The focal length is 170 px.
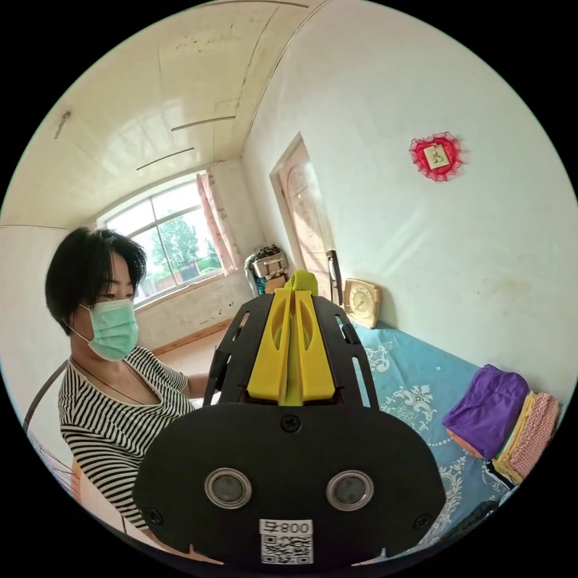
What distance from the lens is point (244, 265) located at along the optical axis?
3858 mm

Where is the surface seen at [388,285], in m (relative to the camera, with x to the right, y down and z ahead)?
(0.852, -0.065, 1.327)

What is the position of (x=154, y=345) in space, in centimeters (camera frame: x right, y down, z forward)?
(-354.9, 137.6, 343.7)

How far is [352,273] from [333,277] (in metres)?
0.338

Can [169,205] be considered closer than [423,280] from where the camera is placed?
No

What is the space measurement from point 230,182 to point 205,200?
2.390 feet

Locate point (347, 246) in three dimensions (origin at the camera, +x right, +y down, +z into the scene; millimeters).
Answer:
(592, -484, 1659)

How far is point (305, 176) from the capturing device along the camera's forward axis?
1905 millimetres

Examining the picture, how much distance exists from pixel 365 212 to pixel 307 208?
1119 mm

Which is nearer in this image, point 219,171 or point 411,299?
point 411,299

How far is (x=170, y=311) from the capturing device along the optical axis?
3487 mm

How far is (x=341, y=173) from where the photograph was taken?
4.293 ft

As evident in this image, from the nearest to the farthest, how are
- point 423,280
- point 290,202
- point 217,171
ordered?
point 423,280
point 290,202
point 217,171

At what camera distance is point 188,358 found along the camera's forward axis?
10.337ft

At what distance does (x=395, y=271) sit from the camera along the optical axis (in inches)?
47.48

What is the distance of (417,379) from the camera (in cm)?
83.6

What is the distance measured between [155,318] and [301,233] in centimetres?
394.0

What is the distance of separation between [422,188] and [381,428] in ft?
4.229

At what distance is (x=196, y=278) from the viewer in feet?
12.382

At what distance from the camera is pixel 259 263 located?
121.59 inches

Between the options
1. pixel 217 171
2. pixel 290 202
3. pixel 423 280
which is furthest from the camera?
pixel 217 171

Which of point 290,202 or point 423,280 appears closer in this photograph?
point 423,280

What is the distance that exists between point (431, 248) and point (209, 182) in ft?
14.067
